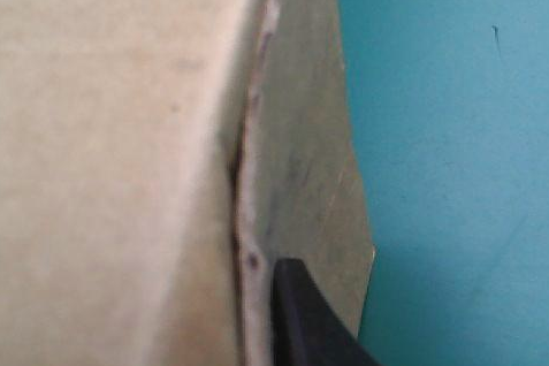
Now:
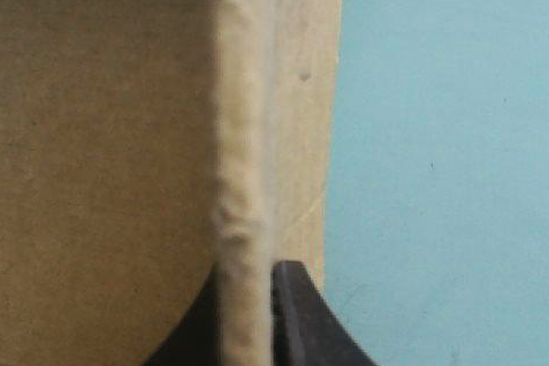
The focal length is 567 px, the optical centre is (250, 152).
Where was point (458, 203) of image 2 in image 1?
[500, 60]
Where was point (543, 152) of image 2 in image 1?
out of view
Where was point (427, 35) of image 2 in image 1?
out of view
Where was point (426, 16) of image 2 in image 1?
out of view
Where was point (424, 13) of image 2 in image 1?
out of view
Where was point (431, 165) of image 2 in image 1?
[449, 3]
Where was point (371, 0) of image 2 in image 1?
out of view
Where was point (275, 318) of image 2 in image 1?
on the gripper
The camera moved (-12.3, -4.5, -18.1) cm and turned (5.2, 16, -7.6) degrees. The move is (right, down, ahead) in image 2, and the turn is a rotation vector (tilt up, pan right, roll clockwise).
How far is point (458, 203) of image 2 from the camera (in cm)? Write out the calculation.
In image 1: (500, 60)
Lens distortion: small
Corrected for the turn = (500, 60) rotated by (-5.2, -16, 7.6) degrees = (332, 138)
Disparity in x = 332 - 458 = -126 px
Pixels from centre = 332 - 250 = 82 px
Depth = (focal length · move right - pixels from centre · move ahead) / disparity = (567 · (-12.3) - 82 · (-18.1)) / (-126) = (-6974.1 - (-1484.2)) / (-126) = -5489.9 / (-126) = 43.6 cm
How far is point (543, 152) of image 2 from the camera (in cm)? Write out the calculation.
In image 1: out of view, so can't triangulate
Depth ≈ 44.9 cm
